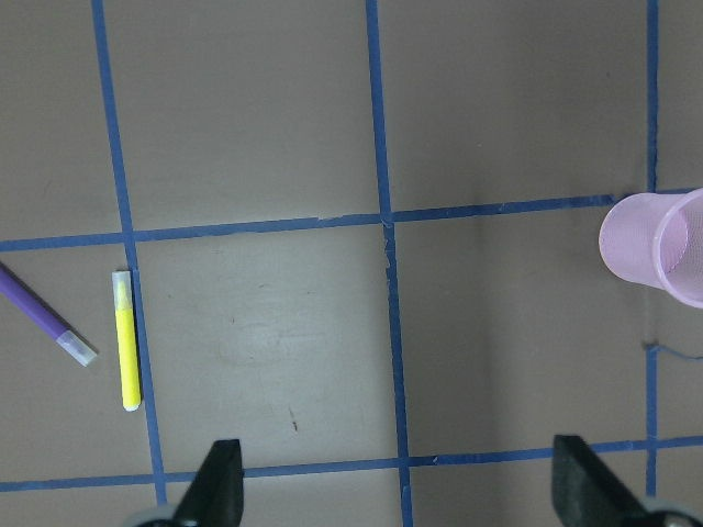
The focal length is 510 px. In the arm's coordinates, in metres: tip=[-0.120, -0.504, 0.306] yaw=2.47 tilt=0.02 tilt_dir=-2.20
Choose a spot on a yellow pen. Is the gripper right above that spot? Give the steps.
Yellow pen: at (126, 342)
Spot straight below the gripper: (370, 296)
Error right in the image ≈ -0.228 m
Error up in the image ≈ -0.037 m
Image right, in the arm's axes = (cos(yaw), sin(yaw)) = (cos(2.47), sin(2.47)) = (-0.783, 0.622)
Image up, in the arm's axes = (-sin(yaw), cos(yaw)) = (-0.622, -0.783)
Move = error right * image right + error up * image up = -0.228 * (-0.783, 0.622) + (-0.037) * (-0.622, -0.783) = (0.202, -0.113) m
Goal = tip + move = (-0.120, -0.504) + (0.202, -0.113) = (0.082, -0.617) m
Distance to move = sqrt(0.202^2 + (-0.113)^2) = 0.231 m
Lined up (within 0.02 m)? 0.231 >= 0.02, so no
